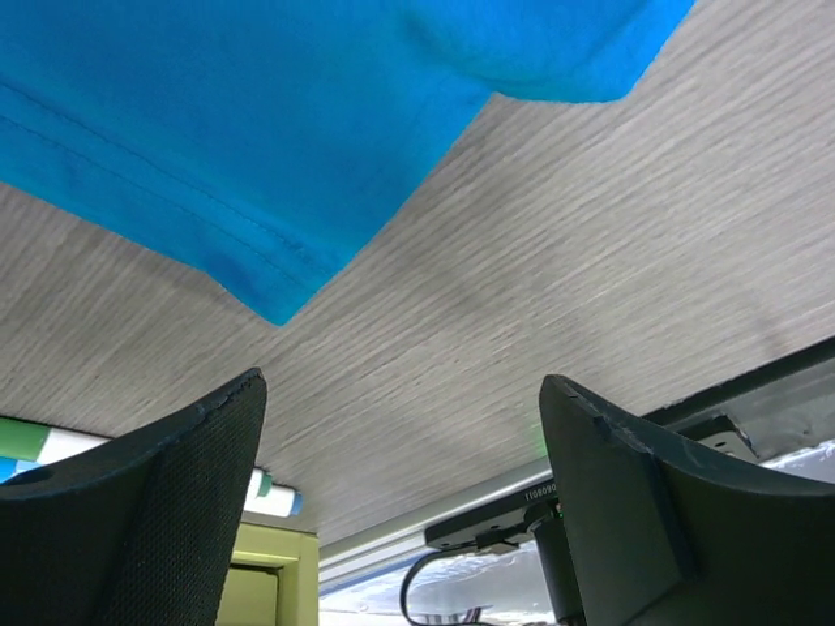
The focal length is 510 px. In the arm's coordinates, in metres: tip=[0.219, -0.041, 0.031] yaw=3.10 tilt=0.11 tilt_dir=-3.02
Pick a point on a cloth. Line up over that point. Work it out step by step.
Cloth: pixel (244, 137)
Spot straight below the gripper: (399, 318)
Gap right in the image ≈ -0.032 m
Gap up in the image ≈ 0.068 m
Image right, in the arm's axes = (cos(yaw), sin(yaw)) = (cos(3.10), sin(3.10)) = (-0.999, 0.042)
Image up, in the arm's axes = (-sin(yaw), cos(yaw)) = (-0.042, -0.999)
Move = gap right × image right + gap up × image up = -0.032 × (-0.999, 0.042) + 0.068 × (-0.042, -0.999) = (0.029, -0.069) m
Target = tip + move = (0.219, -0.041) + (0.029, -0.069) = (0.248, -0.110) m
Distance to move = √(0.029² + (-0.069)²) = 0.075 m
Lined up before the move (within 0.02 m)? 0.075 ≥ 0.02, so no
